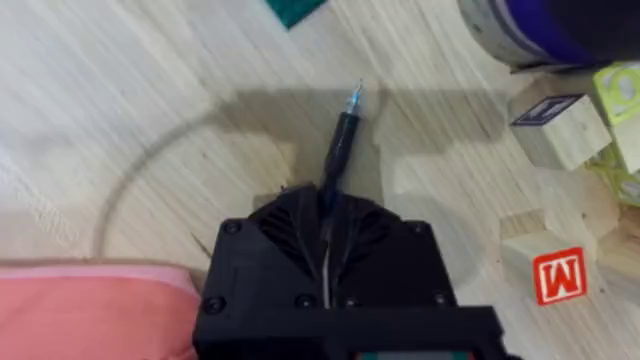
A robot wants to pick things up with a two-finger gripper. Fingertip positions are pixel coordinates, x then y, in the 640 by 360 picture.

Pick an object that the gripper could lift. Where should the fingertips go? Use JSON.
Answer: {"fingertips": [[477, 264], [583, 244]]}

